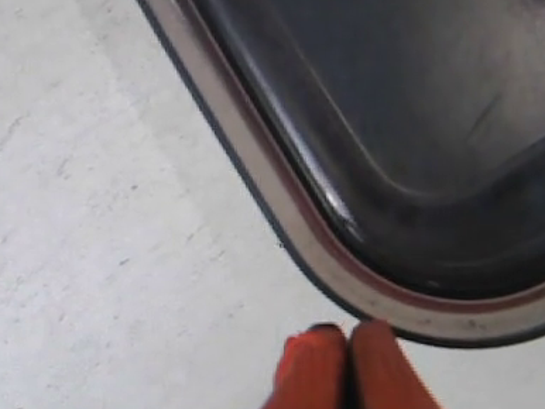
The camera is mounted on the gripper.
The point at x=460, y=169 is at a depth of 0.210 m.
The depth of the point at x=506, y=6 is 0.203 m.
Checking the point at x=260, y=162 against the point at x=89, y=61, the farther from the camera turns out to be the point at x=89, y=61.
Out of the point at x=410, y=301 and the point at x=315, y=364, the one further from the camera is the point at x=410, y=301.
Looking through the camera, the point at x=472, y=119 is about 0.208 m away.
